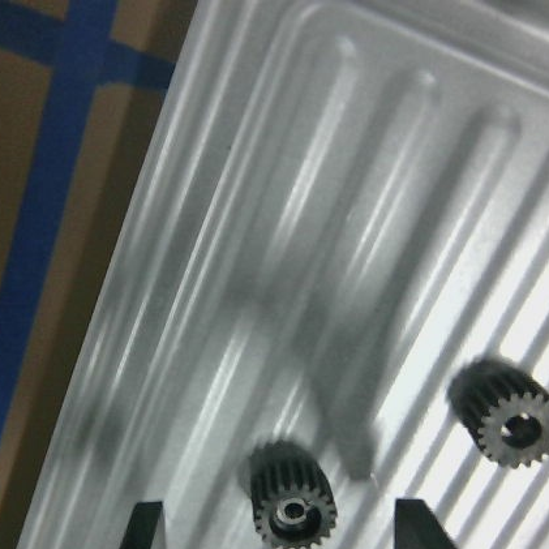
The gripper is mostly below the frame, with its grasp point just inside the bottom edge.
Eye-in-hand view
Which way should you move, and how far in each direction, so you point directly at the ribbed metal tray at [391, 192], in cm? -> Right 2.5 cm, then up 8.7 cm
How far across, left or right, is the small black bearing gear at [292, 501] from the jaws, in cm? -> Right 0.3 cm
